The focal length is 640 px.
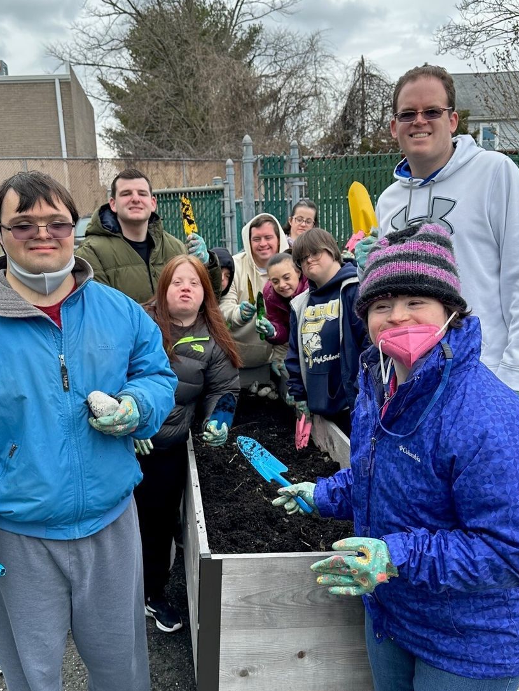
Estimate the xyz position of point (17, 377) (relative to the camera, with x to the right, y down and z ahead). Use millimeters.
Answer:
(-699, 93, 1815)

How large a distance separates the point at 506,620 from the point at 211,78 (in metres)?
22.7

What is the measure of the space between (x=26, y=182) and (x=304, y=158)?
19.0 feet

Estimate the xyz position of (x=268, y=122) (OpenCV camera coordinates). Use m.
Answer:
(0.28, -7.61, 22.35)

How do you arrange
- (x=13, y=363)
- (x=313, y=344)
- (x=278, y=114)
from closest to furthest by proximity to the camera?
(x=13, y=363) → (x=313, y=344) → (x=278, y=114)

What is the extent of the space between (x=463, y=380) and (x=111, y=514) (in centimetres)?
117

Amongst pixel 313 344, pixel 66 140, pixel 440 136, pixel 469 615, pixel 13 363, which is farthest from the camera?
pixel 66 140

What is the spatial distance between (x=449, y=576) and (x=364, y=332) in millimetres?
1774

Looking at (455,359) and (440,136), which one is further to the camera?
(440,136)

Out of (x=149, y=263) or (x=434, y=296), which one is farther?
(x=149, y=263)

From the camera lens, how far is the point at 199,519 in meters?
2.33

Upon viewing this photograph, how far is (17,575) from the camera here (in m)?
1.92

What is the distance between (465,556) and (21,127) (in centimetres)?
3095

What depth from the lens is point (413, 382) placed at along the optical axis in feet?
5.15

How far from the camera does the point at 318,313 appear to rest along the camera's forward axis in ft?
10.8

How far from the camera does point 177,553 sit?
13.0ft

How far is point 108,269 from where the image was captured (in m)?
3.34

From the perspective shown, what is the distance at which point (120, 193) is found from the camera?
3.29 meters

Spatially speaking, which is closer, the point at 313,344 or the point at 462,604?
the point at 462,604

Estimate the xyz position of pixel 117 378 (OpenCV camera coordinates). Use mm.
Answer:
(-453, 105, 2028)

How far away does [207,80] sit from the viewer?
2220 cm

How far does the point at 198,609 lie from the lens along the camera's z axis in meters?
2.02

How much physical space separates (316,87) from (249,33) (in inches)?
146
